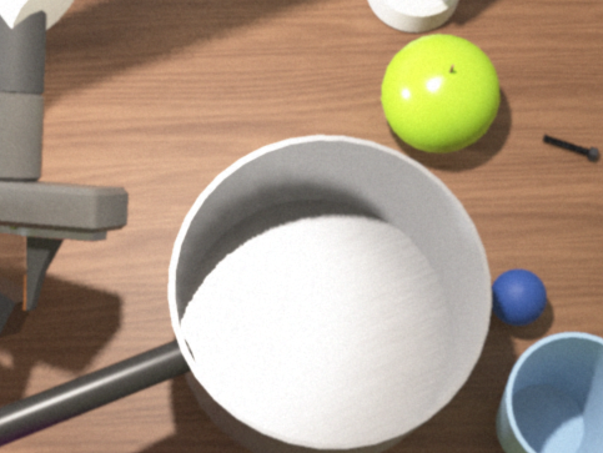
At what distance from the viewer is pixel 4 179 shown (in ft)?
2.597

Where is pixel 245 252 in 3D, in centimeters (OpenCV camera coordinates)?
(-4.0, 1.8, 94.0)

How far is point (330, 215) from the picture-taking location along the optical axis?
3.126 ft

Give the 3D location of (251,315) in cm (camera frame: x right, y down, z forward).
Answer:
(-3.5, 6.2, 92.7)

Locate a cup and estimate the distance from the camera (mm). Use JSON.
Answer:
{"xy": [573, 407], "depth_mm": 924}

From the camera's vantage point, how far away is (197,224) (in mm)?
856

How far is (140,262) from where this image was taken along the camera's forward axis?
3.072 ft

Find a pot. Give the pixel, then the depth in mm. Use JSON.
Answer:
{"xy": [295, 312], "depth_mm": 929}

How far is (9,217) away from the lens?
2.574 feet

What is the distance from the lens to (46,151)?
37.63 inches

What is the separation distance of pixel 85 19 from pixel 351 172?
0.797ft

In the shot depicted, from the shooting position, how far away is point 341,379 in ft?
3.010

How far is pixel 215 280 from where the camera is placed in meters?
0.932
